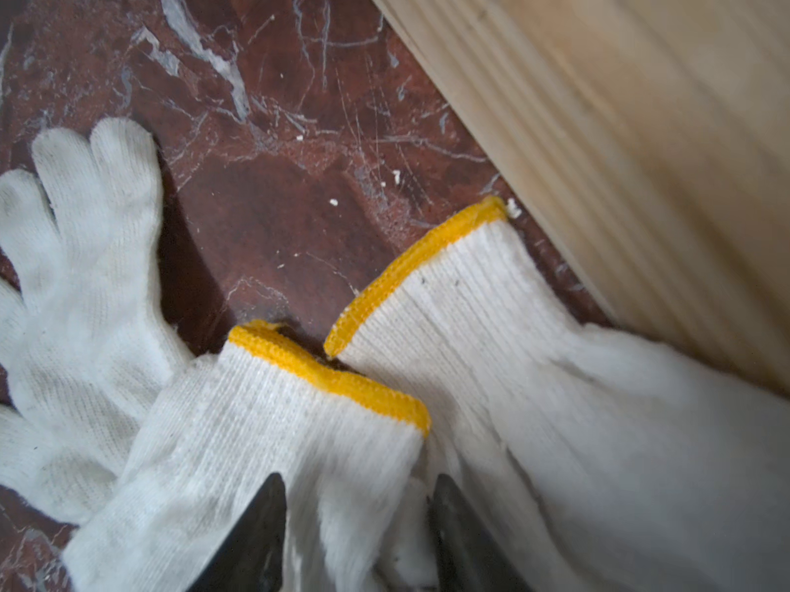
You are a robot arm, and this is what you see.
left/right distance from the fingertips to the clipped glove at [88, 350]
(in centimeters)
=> That's 11.0 cm to the left.
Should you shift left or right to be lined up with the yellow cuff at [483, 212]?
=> That's right.
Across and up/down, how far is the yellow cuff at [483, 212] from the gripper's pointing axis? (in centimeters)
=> The gripper should go 4.0 cm to the right and 6.3 cm up.
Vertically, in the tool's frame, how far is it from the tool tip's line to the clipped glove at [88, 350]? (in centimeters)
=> 1.0 cm up in the tool frame.
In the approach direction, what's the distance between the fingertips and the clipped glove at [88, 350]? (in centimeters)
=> About 4.9 cm along the axis.
